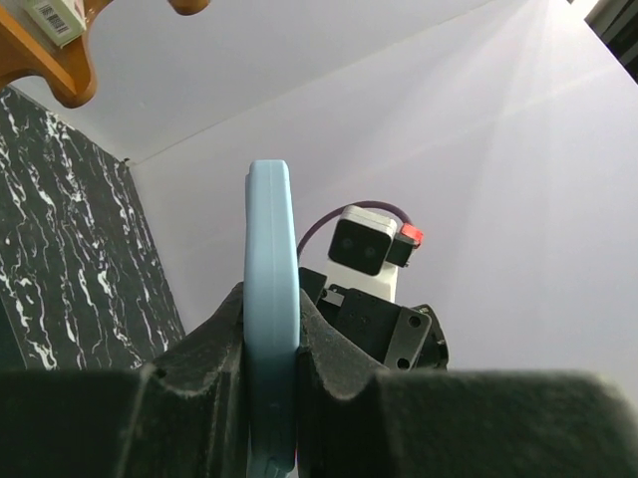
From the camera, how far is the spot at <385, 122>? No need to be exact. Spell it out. eighty-eight centimetres
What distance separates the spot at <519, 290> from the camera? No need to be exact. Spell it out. seventy-nine centimetres
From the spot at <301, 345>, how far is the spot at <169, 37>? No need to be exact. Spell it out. sixty-nine centimetres
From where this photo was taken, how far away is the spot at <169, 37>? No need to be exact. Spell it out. sixty-five centimetres
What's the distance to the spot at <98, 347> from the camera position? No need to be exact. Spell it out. fifty-one centimetres
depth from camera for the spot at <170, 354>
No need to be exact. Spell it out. eight centimetres
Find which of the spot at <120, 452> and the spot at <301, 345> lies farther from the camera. the spot at <301, 345>
